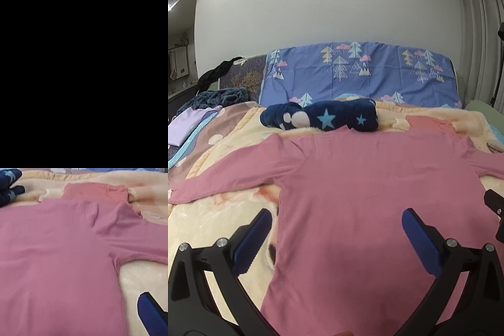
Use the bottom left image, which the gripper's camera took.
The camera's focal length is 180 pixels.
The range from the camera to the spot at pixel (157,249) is 278 mm.
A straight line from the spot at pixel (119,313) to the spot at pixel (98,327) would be 29 mm long.
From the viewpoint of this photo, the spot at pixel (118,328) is 185 mm away.
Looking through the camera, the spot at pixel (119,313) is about 198 mm away.
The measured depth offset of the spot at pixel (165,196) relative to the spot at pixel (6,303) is 384 mm.
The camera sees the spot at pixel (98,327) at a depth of 188 mm.
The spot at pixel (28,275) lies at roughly 240 mm from the camera.
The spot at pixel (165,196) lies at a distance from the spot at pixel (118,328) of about 554 mm.
